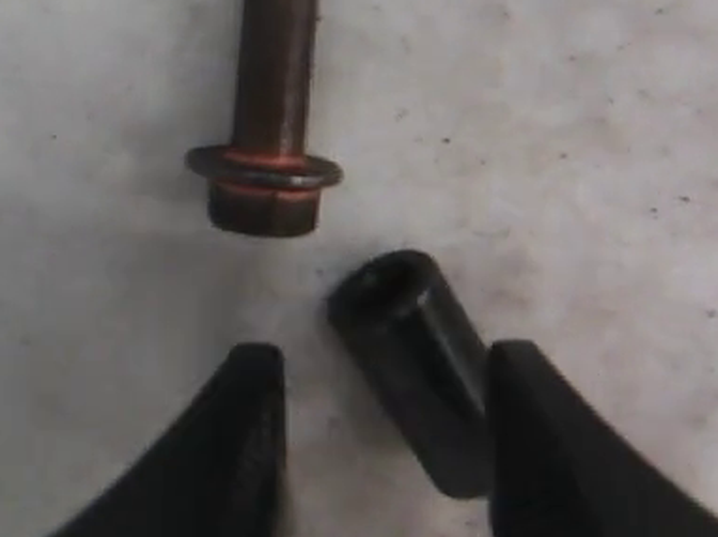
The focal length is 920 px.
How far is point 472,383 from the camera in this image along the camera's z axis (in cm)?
13.1

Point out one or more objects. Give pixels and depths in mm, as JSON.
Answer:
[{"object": "short black sleeve", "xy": [416, 365], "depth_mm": 126}]

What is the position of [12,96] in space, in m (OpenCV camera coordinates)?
(-0.043, -0.021, 0.114)

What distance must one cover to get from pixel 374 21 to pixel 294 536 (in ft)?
0.257

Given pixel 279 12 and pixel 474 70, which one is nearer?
pixel 279 12

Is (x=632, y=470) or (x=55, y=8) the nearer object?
(x=632, y=470)

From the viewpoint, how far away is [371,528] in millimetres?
150

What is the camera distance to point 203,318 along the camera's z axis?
0.131 metres

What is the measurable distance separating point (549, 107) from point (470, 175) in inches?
0.62

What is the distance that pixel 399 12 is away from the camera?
12.3 centimetres

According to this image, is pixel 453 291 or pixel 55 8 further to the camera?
pixel 453 291

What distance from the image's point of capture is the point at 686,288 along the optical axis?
15.2 centimetres

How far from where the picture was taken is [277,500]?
11.3 centimetres

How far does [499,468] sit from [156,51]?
67mm

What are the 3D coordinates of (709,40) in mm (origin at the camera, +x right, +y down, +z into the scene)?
(54, -35, 138)

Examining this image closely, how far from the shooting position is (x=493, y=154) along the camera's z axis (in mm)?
134

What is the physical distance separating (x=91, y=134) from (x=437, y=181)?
48 millimetres

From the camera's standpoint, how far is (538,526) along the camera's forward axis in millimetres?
95
